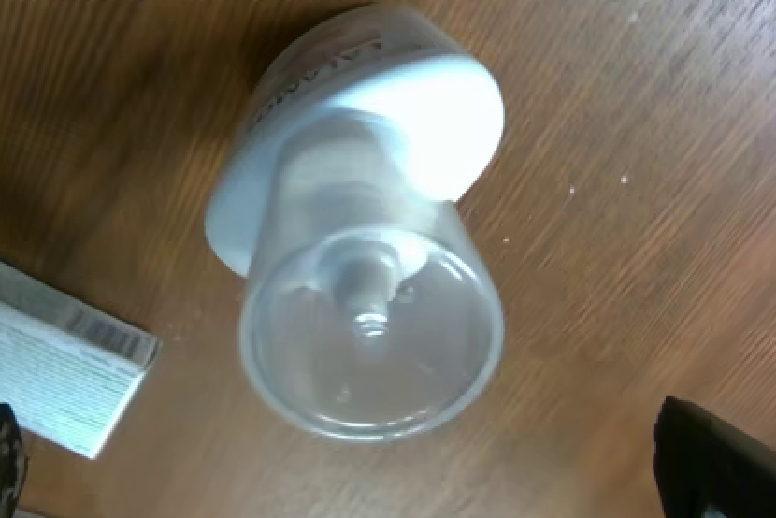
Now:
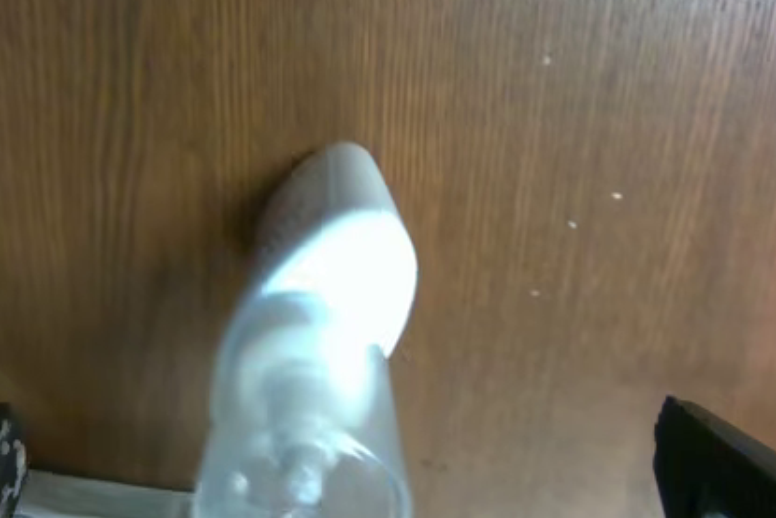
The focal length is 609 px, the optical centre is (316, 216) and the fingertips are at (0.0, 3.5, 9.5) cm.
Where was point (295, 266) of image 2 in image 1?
[378, 88]
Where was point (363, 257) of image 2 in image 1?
[451, 107]
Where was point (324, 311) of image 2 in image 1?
[401, 139]
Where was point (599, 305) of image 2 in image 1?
[555, 274]
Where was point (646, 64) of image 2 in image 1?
[717, 64]
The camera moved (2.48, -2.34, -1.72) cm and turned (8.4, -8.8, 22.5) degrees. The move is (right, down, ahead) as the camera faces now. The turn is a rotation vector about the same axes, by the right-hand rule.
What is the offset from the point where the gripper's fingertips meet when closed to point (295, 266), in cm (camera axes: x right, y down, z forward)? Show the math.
Same point in image 1: (378, 88)
Lens distortion: small
Corrected for the turn = (378, 88) rotated by (-8.4, 8.8, -22.5) degrees = (433, 143)
Disparity in x = 433 - 295 = 138 px
Pixels from centre = 433 - 316 = 117 px
Depth = (focal length * move right - pixels from centre * move ahead) / disparity = (609 * 2.48 - 117 * (-1.72)) / 138 = (1510.32 - (-201.24)) / 138 = 1711.56 / 138 = 12.4 cm
Right of the camera = (x - centre x) * depth / focal length = (295 - 316) * 12.4 / 609 = -0.4 cm
Down from the camera = (y - centre y) * depth / focal length = (266 - 216) * 12.4 / 609 = 1.0 cm
From the fingertips = (right, down, depth) - fingertips = (-0.4, 1.0, 12.4) - (0.0, 3.5, 9.5) = (-0.4, -2.5, 2.9) cm
Would the fingertips close on that exact spot? no
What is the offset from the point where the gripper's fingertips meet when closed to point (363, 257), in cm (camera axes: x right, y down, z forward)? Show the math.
Same point in image 1: (451, 107)
Lens distortion: small
Corrected for the turn = (451, 107) rotated by (-8.4, 8.8, -22.5) degrees = (510, 130)
Disparity in x = 510 - 363 = 147 px
Pixels from centre = 510 - 316 = 194 px
Depth = (focal length * move right - pixels from centre * move ahead) / disparity = (609 * 2.48 - 194 * (-1.72)) / 147 = (1510.32 - (-333.68)) / 147 = 1844 / 147 = 12.5 cm
Right of the camera = (x - centre x) * depth / focal length = (363 - 316) * 12.5 / 609 = 1.0 cm
Down from the camera = (y - centre y) * depth / focal length = (257 - 216) * 12.5 / 609 = 0.8 cm
From the fingertips = (right, down, depth) - fingertips = (1.0, 0.8, 12.5) - (0.0, 3.5, 9.5) = (1.0, -2.7, 3.0) cm
Would the fingertips close on that exact spot? no
